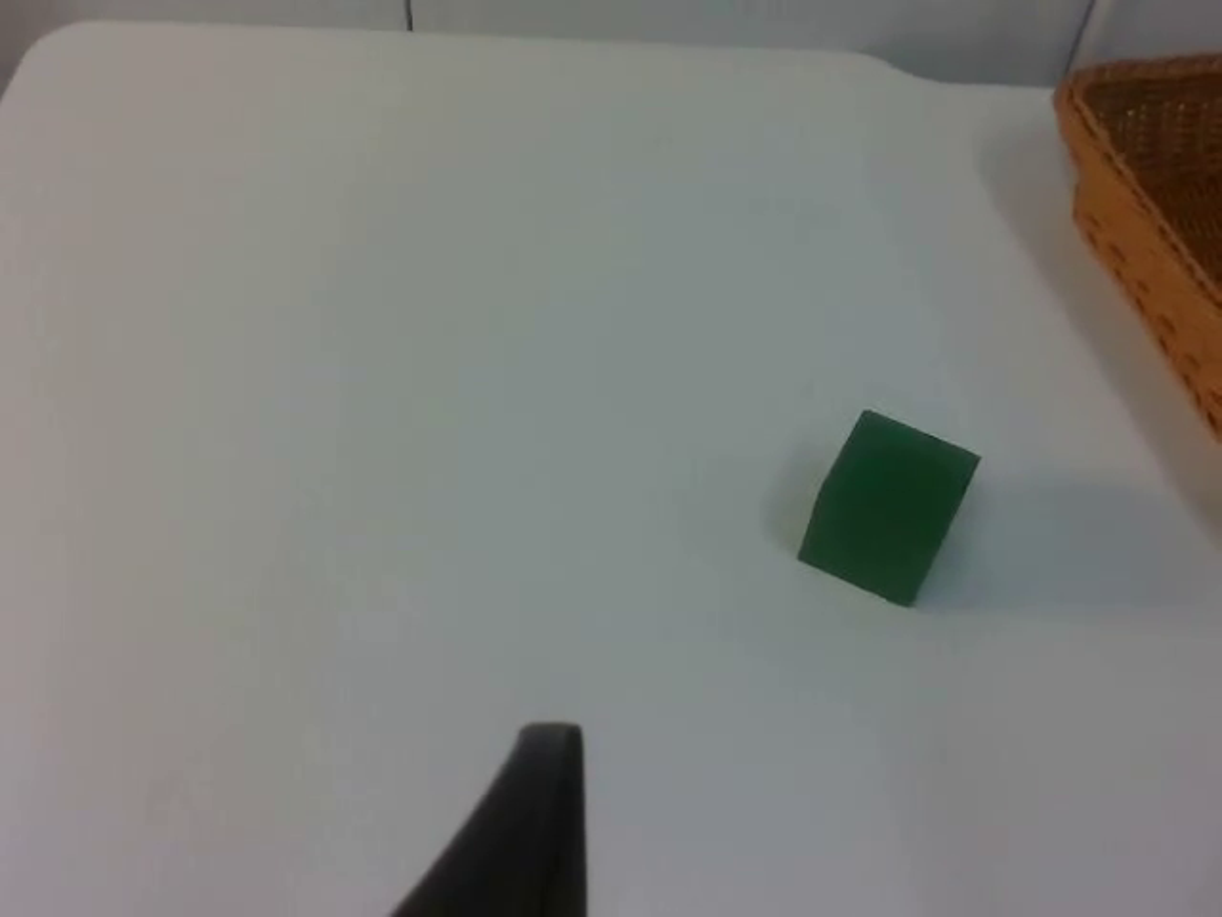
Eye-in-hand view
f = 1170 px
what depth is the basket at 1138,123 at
Estimated at 61.3cm.
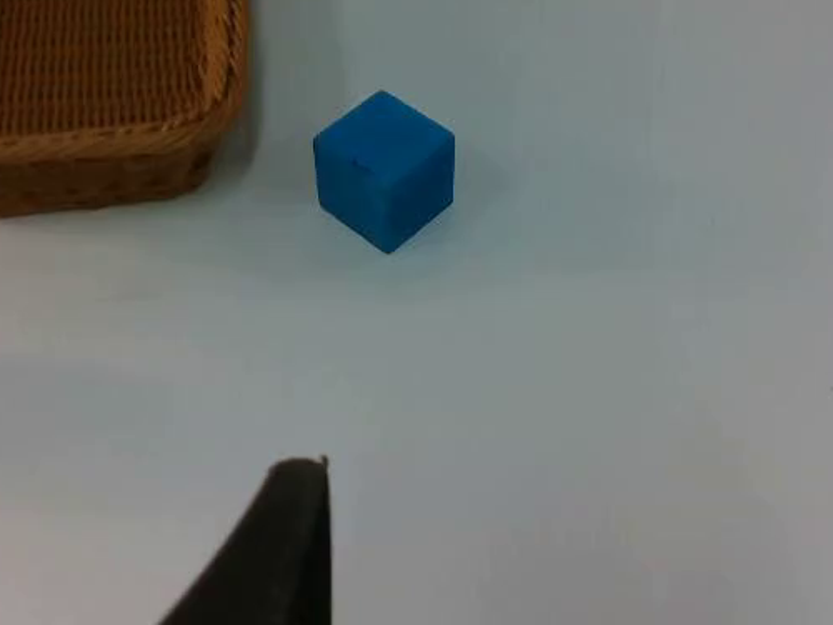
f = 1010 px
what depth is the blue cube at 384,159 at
Estimated at 47.4cm.
